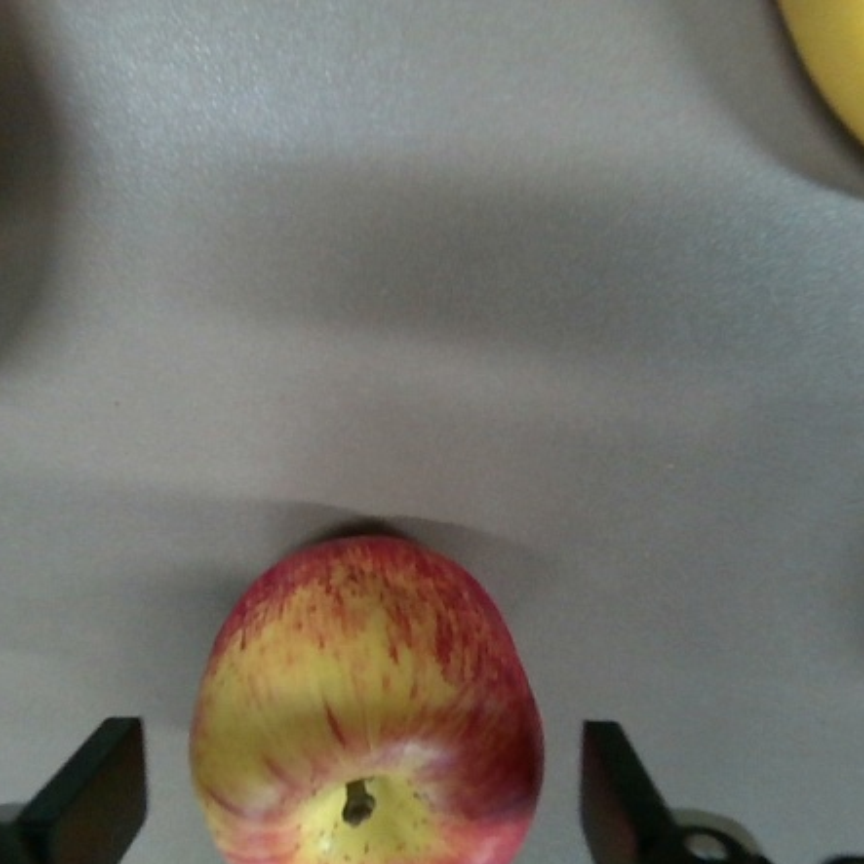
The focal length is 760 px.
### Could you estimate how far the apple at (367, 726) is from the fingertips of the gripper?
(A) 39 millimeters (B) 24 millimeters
(A) 39 millimeters

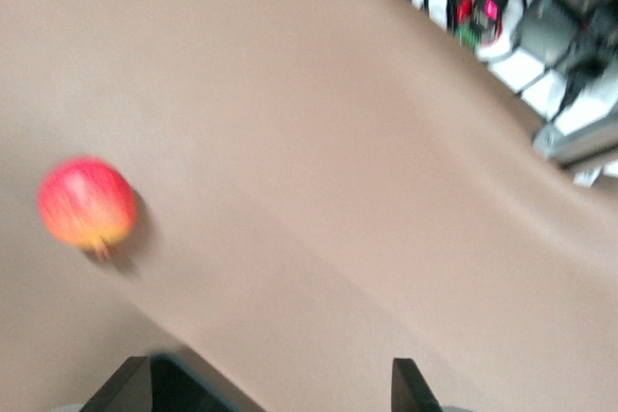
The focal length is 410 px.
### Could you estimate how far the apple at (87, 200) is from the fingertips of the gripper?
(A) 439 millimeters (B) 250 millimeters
(B) 250 millimeters

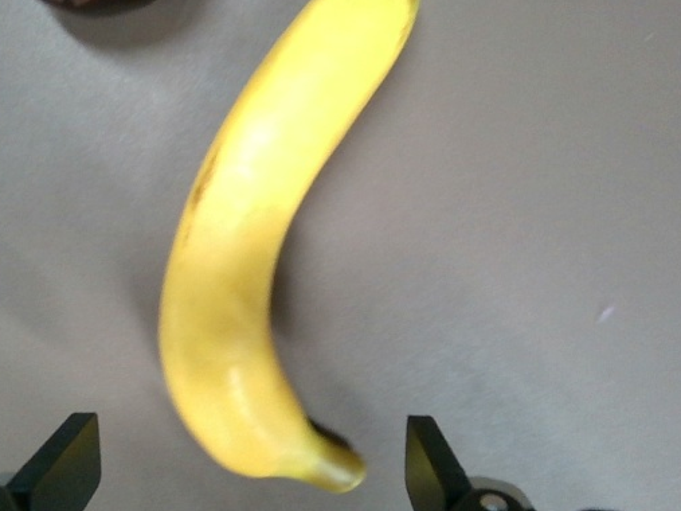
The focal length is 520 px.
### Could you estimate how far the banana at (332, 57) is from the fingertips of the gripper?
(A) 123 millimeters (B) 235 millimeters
(A) 123 millimeters

